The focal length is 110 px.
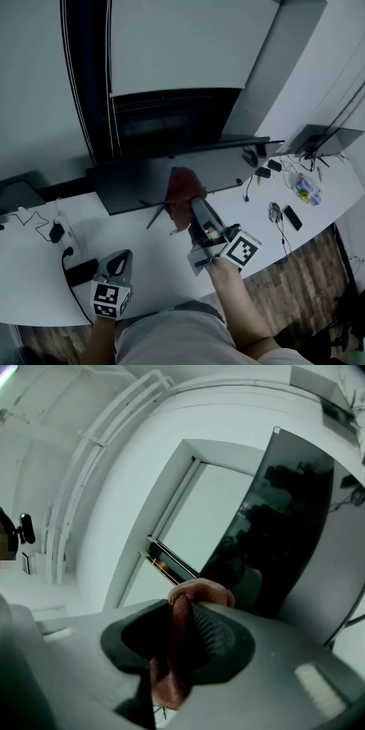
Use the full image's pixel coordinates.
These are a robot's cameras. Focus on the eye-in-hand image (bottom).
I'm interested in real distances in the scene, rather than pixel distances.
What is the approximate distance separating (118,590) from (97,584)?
27.5cm

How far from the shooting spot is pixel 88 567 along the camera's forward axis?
3.468 ft

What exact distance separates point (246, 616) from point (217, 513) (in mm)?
663

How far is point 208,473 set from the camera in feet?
2.265

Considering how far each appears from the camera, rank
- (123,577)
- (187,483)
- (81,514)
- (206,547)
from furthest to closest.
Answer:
(81,514) > (123,577) > (187,483) > (206,547)

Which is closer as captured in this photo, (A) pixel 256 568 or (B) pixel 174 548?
(A) pixel 256 568

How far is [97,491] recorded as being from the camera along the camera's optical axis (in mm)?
1153

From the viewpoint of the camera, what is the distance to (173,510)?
79.3cm

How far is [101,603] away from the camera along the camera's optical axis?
0.850 metres

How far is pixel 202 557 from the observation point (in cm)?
67.7

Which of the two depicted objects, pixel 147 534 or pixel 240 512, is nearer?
pixel 240 512

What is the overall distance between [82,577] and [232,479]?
1.961 metres

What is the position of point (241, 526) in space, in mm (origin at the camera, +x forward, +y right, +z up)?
(176, 101, 36)

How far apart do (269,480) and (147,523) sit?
2.422ft

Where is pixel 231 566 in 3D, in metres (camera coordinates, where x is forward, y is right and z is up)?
(0.183, 0.086, -0.034)

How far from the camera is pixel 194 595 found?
0.103 metres

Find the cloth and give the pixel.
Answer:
(178, 652)

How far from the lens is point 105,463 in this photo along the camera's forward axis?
3.360ft
